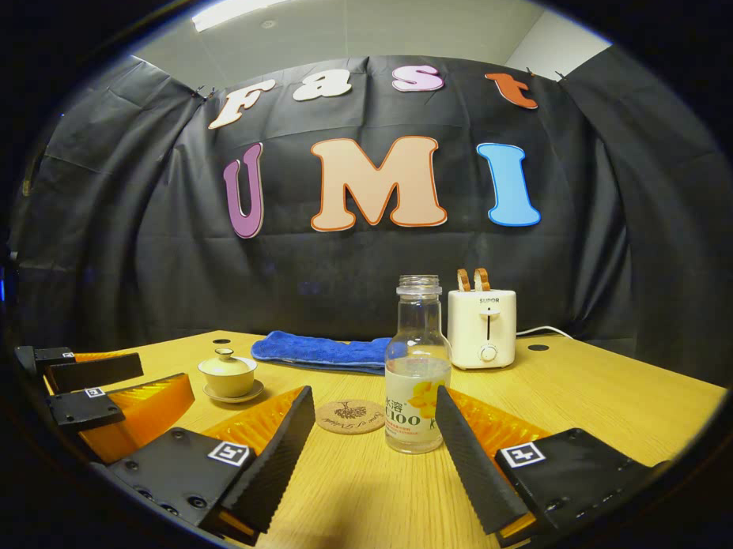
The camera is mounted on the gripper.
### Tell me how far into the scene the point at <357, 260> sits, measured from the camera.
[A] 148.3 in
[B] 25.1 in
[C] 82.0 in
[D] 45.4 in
B

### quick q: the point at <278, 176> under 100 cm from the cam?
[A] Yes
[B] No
A

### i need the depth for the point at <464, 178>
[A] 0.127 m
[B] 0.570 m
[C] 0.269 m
B

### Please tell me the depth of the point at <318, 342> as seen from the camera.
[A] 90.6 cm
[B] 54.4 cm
B

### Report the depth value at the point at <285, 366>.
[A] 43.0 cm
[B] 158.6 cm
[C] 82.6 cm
A

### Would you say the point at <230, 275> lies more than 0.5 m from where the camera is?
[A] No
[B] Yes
B

